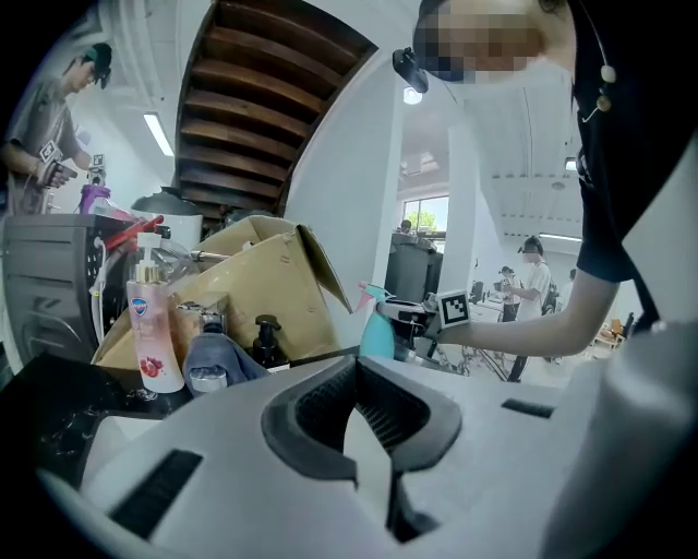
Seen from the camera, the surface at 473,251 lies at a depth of 1114 mm.
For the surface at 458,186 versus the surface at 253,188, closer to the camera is the surface at 458,186.
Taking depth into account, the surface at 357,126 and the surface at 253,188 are 1318 mm apart.
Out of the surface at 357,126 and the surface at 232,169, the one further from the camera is the surface at 232,169.
